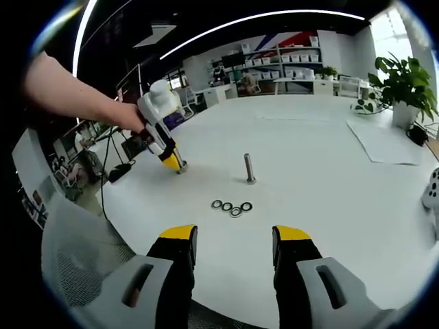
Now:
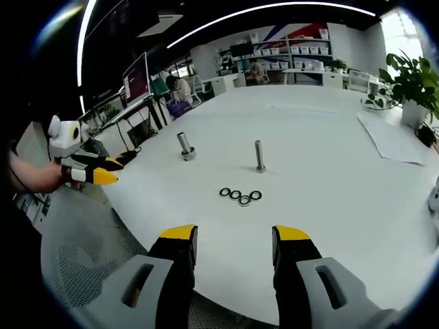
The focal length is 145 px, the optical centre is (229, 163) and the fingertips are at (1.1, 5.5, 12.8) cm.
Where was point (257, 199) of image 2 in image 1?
[248, 210]
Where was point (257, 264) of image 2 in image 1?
[254, 269]
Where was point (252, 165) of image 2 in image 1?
[242, 177]
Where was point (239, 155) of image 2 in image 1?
[231, 168]
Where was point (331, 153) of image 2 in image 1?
[321, 162]
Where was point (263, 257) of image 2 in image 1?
[262, 259]
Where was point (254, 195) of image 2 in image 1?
[245, 206]
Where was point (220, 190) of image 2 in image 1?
[212, 202]
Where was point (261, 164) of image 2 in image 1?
[251, 176]
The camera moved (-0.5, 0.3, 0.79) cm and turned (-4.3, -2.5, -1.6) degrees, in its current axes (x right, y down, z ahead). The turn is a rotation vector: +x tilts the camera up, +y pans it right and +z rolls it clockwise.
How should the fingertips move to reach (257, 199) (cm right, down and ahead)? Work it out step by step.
Same point in image 1: (248, 210)
Lens distortion: small
With the camera's turn undone = (248, 210) rotated by (4.3, 2.5, 1.6) degrees = (253, 199)
Shift in x = 253 − 257 = -4 px, too small to triangulate
Depth by eye ≈ 21.4 cm
Right of the camera ≈ 4.3 cm
Down from the camera ≈ 5.5 cm
From the fingertips = (right, down, depth) − fingertips = (4.3, 5.5, 21.4) − (1.1, 5.5, 12.8) = (3.2, 0.0, 8.6) cm
Would the fingertips close on that exact spot? no
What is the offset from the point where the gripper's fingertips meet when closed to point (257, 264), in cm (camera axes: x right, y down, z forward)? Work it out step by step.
Same point in image 1: (254, 269)
Lens distortion: too large to triangulate
Depth by eye ≈ 13.7 cm
Right of the camera ≈ 3.3 cm
Down from the camera ≈ 11.7 cm
From the fingertips = (right, down, depth) − fingertips = (3.3, 11.7, 13.7) − (1.1, 5.5, 12.8) = (2.2, 6.2, 0.9) cm
Would the fingertips close on that exact spot? no
